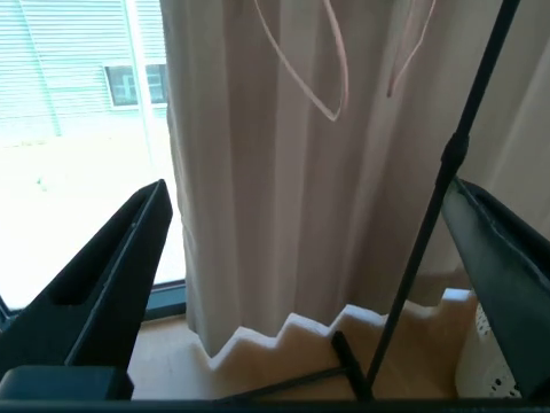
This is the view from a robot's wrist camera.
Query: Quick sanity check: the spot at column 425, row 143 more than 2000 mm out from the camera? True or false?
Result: False.
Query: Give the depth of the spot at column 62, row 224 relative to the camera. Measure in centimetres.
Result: Approx. 106.0 cm.
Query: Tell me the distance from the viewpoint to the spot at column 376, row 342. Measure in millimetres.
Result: Approx. 1257 mm.
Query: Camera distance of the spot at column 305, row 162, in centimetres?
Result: Approx. 89.3 cm.
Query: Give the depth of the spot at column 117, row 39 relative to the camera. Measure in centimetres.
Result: Approx. 81.2 cm.
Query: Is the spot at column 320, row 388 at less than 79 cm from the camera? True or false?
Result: False.
